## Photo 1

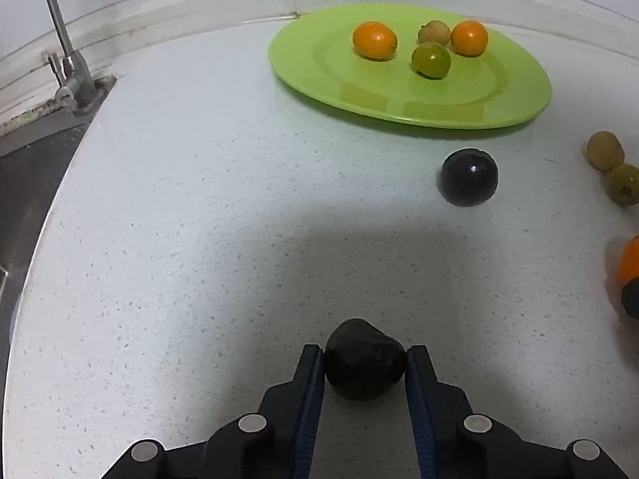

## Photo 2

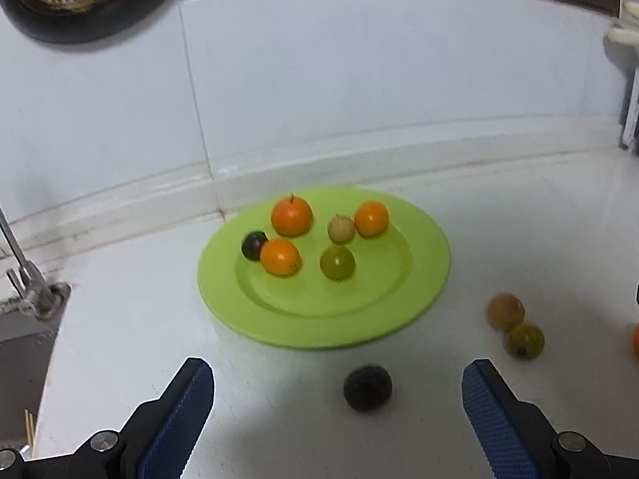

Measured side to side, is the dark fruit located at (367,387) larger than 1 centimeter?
Yes
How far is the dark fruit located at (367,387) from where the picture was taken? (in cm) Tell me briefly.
Around 22.1 centimeters.
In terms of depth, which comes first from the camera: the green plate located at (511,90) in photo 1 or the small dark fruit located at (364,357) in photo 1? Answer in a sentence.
The small dark fruit is in front.
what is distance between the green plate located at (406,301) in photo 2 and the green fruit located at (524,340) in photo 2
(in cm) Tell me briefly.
roughly 9.2 centimeters
